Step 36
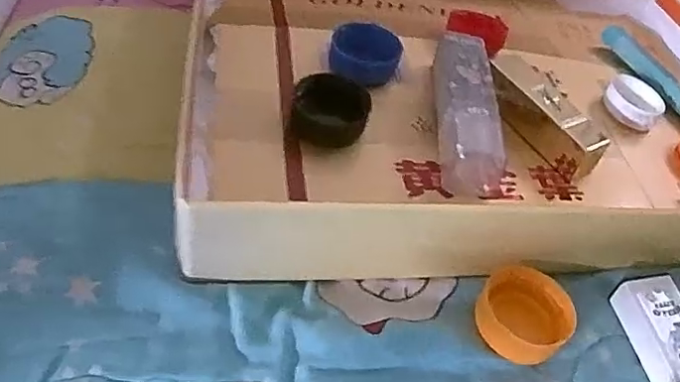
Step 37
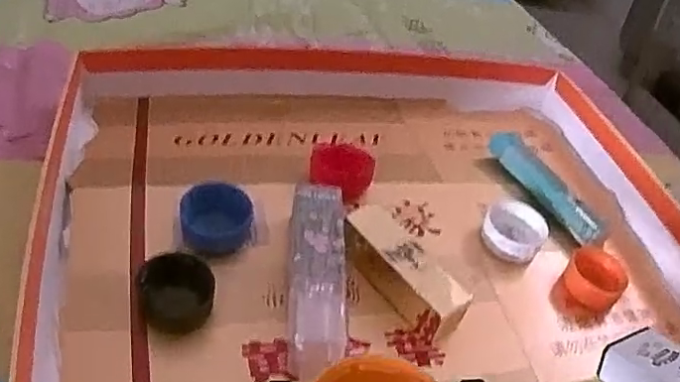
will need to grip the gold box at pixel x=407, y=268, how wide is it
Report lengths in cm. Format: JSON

{"answer_cm": 2.5}

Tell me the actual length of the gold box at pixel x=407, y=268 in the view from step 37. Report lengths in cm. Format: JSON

{"answer_cm": 6.3}

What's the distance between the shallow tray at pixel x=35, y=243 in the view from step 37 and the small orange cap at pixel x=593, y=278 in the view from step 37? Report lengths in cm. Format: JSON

{"answer_cm": 23.9}

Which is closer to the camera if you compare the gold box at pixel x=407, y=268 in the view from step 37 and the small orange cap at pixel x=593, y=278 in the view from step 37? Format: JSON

{"answer": "gold box"}

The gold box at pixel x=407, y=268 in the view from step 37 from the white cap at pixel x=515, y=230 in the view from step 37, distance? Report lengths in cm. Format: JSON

{"answer_cm": 7.5}

